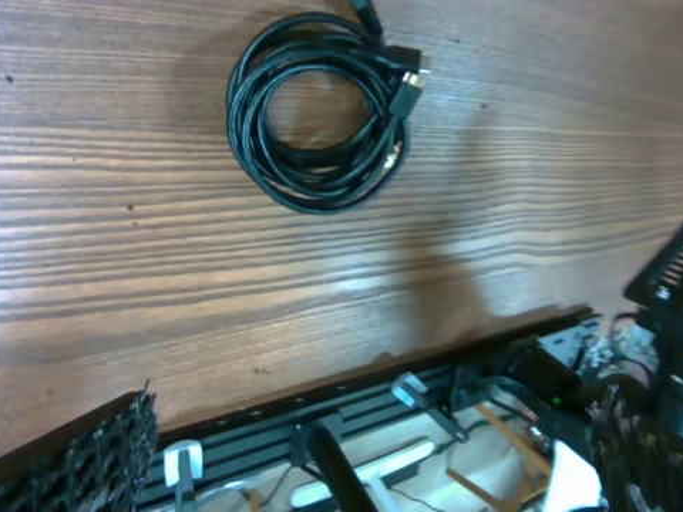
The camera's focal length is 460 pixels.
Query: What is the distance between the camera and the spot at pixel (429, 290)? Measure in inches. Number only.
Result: 17.1
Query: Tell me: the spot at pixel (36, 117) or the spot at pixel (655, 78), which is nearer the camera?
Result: spot at pixel (36, 117)
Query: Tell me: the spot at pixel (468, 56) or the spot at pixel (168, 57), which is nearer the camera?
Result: spot at pixel (168, 57)
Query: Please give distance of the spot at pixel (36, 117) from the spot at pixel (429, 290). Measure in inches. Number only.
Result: 12.6
